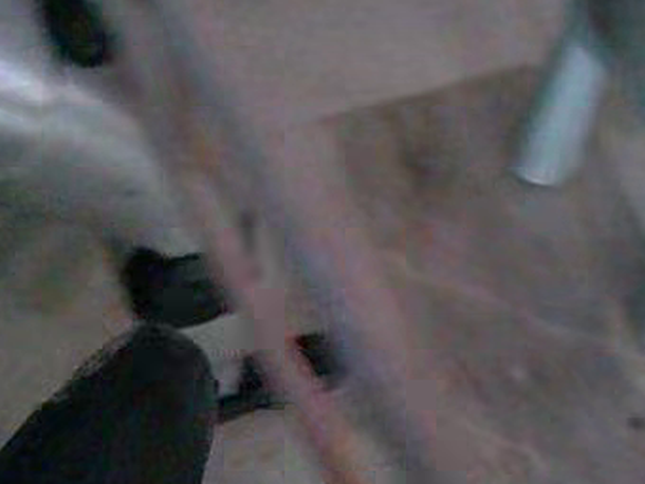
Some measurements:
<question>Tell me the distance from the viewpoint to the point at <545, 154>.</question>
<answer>About 87.2cm from the camera.</answer>
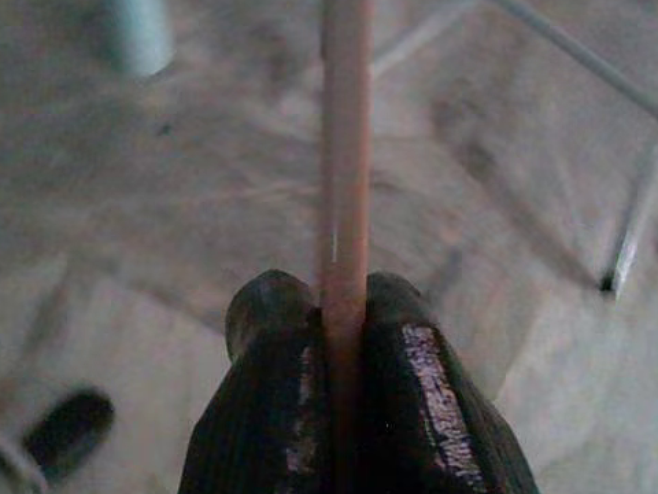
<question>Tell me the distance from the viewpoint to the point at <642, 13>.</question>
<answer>About 96.9cm from the camera.</answer>
